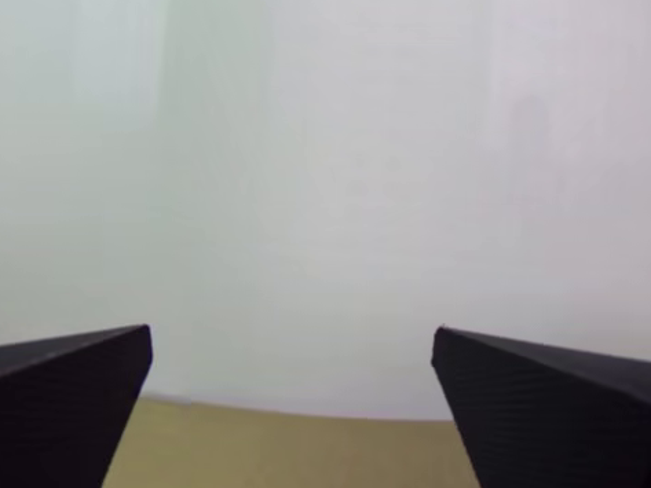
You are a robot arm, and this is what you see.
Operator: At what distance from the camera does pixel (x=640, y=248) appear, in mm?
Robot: 571
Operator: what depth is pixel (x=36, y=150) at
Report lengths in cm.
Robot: 48.8
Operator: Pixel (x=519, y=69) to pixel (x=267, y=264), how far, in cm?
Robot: 37.7
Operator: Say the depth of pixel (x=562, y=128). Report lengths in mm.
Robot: 525
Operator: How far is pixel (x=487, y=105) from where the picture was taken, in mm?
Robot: 513
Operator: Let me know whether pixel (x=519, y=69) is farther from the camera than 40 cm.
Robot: yes
